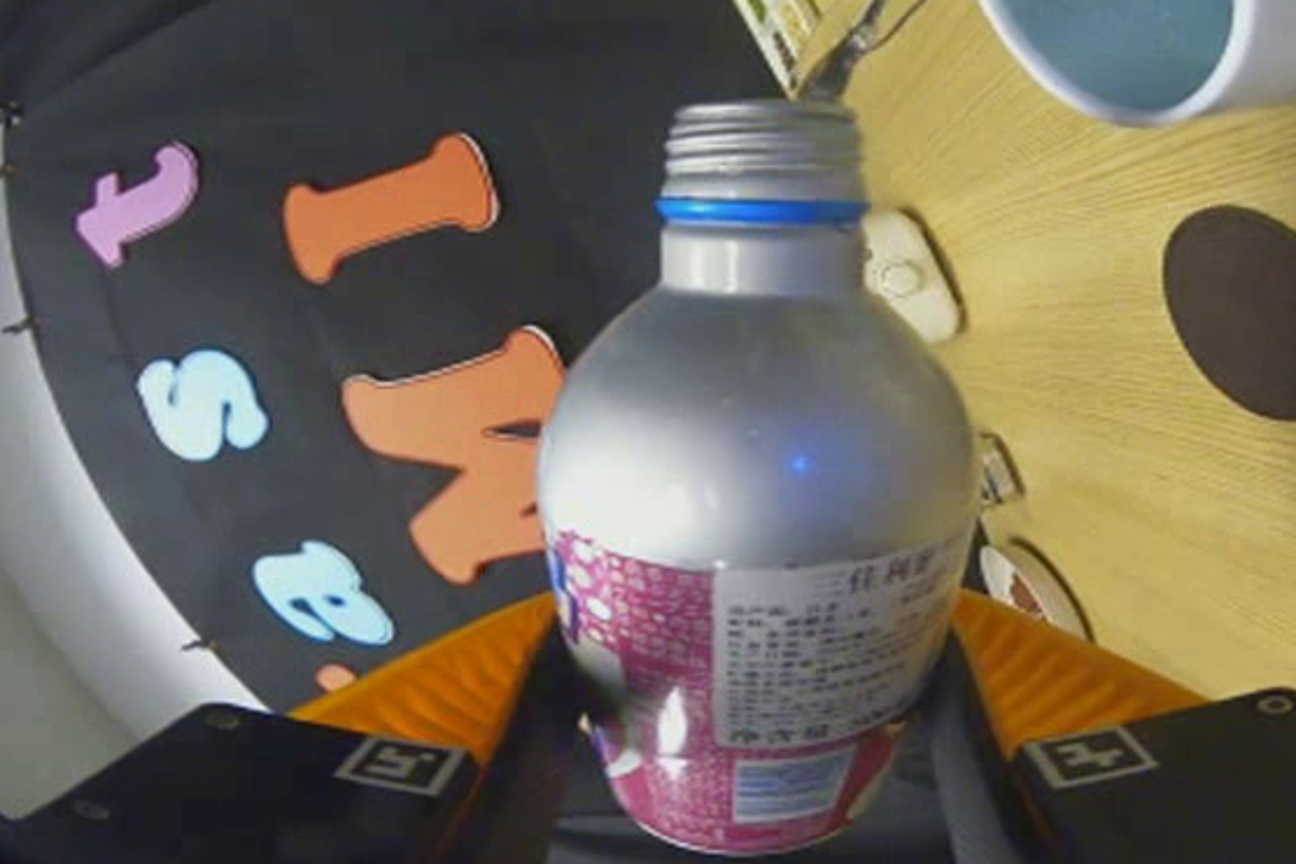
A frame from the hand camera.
**Question:** In the picture, would the dark round coaster seen at (x=1248, y=280) be moved right or left to get to the bottle?
**Answer:** left

**Question:** With the camera as the reference point, is the dark round coaster seen at (x=1248, y=280) farther or closer than the bottle?
**Answer:** farther

**Question:** With the bottle as the fixed target, is the dark round coaster seen at (x=1248, y=280) moved down or up in the image?
**Answer:** down

**Question:** Is the bottle narrower than a width of 4 centimetres?
**Answer:** Nope

